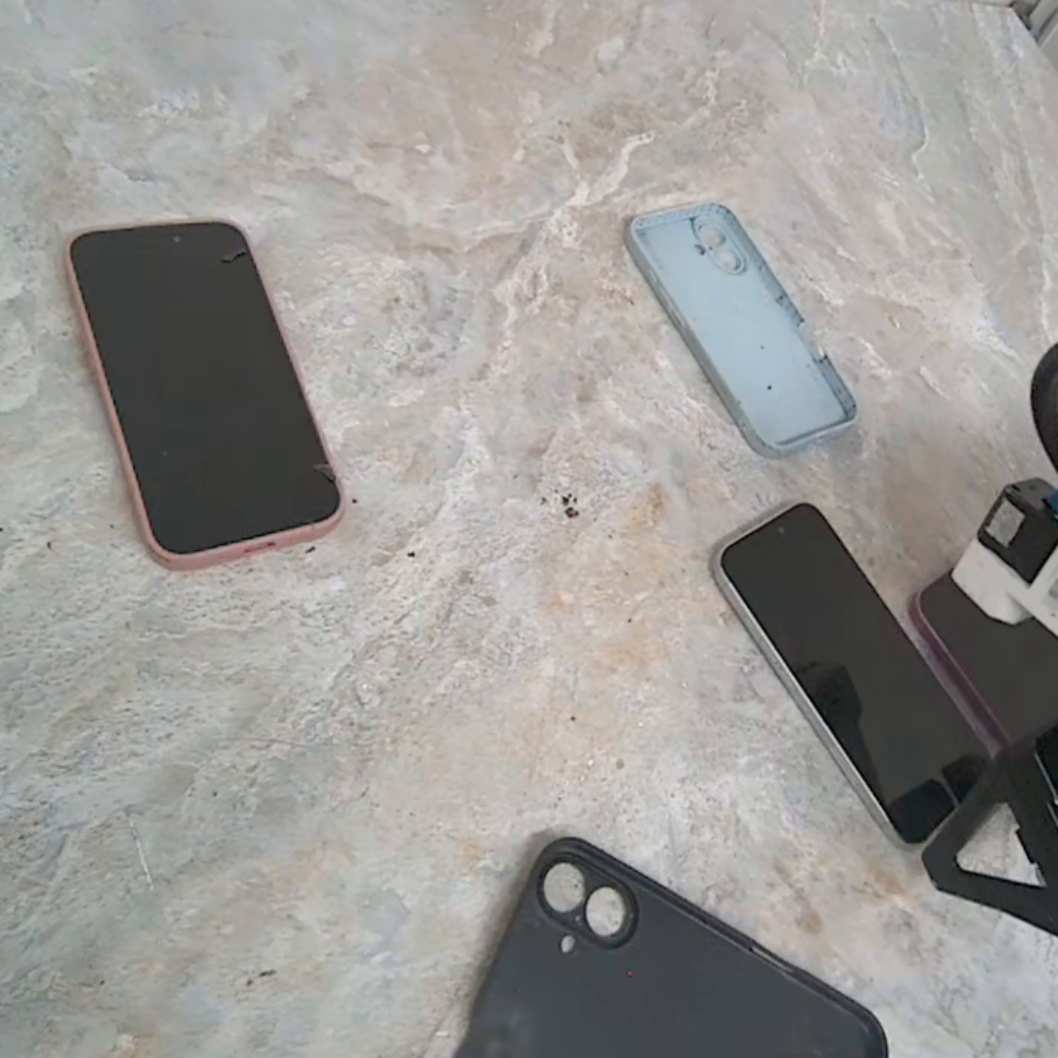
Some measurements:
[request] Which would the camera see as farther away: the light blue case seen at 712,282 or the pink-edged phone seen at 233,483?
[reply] The light blue case.
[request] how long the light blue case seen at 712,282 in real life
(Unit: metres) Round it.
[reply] 0.15 metres.
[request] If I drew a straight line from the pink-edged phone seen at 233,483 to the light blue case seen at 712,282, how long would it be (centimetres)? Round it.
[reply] 28 centimetres.
